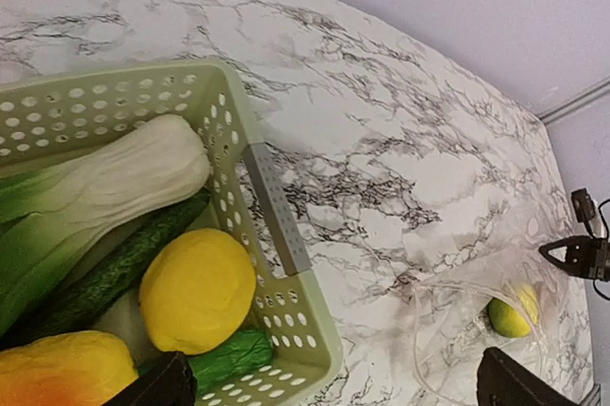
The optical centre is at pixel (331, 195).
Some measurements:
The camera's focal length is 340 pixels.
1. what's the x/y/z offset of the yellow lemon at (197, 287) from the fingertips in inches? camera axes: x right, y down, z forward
-2.9, -0.1, 3.1
